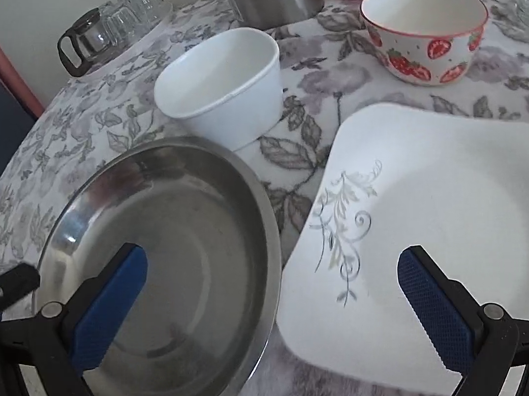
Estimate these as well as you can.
- How far should the jaws open to grab the plain white bowl at pixel column 243, row 96 in cm? Number only.
= 8.6
- The strawberry bowl at pixel column 424, row 27 or the round steel plate at pixel column 189, row 344: which one is nearer the camera?
= round steel plate
